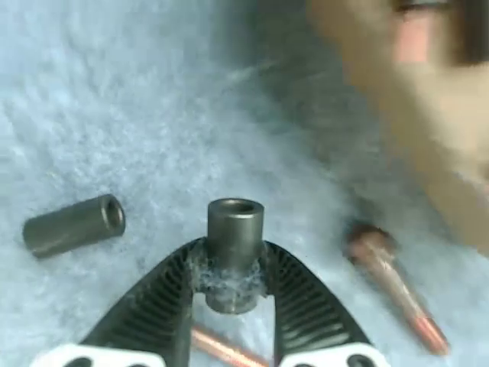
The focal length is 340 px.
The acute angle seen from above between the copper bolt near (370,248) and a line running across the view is 58°.
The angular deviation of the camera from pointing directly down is 10°.
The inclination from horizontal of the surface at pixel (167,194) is 0°.
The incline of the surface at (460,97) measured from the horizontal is 1°.
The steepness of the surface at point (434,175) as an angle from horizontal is 88°.
